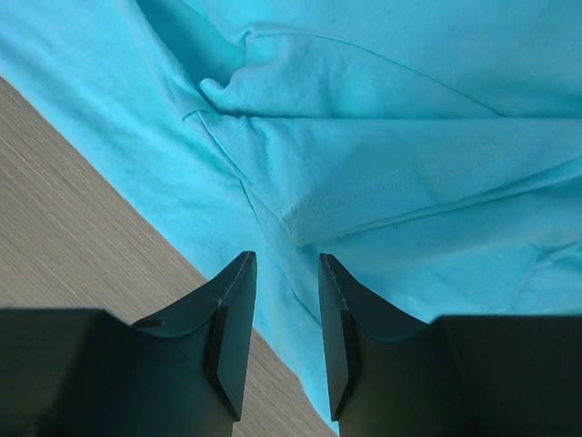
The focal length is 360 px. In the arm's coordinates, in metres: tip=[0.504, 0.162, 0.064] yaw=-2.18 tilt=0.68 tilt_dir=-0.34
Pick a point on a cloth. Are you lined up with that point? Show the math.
Cloth: pixel (395, 137)
Spot straight below the gripper: (296, 244)
Offset right in the image ~ 0.043 m
Offset up in the image ~ 0.051 m
Image right, in the arm's axes = (cos(yaw), sin(yaw)) = (cos(-2.18), sin(-2.18)) = (-0.572, -0.820)
Image up, in the arm's axes = (-sin(yaw), cos(yaw)) = (0.820, -0.572)
Move = offset right * image right + offset up * image up = 0.043 * (-0.572, -0.820) + 0.051 * (0.820, -0.572) = (0.017, -0.064) m
Goal = tip + move = (0.504, 0.162) + (0.017, -0.064) = (0.521, 0.098) m
Length of the move = sqrt(0.017**2 + (-0.064)**2) = 0.066 m
Lined up (within 0.02 m)? 0.066 >= 0.02, so no
